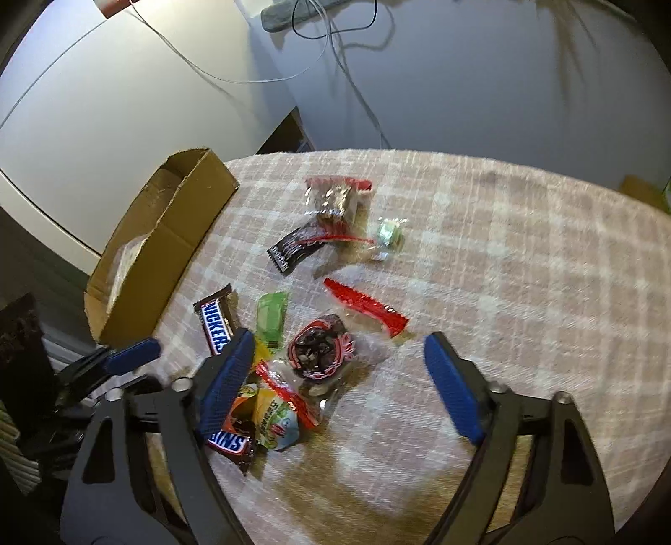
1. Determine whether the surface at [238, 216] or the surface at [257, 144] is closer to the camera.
the surface at [238, 216]
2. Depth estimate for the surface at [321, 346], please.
~13.9 cm
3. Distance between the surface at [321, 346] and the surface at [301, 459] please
~8.2 cm
